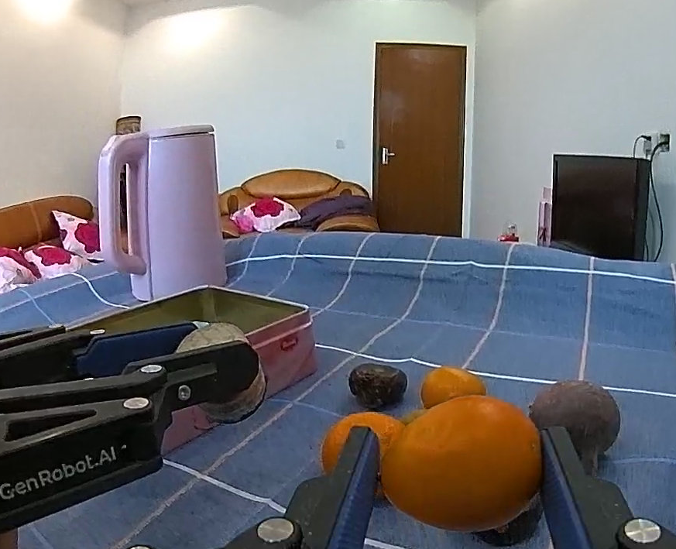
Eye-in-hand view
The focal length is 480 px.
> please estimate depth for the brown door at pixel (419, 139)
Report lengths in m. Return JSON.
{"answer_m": 4.38}
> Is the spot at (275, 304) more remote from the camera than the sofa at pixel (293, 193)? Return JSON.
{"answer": false}
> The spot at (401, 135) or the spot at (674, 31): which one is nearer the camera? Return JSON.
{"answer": "spot at (674, 31)"}
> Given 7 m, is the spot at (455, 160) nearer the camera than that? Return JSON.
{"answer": true}
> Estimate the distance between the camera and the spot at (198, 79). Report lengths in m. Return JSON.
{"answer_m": 4.29}
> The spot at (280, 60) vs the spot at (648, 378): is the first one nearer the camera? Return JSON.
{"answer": false}
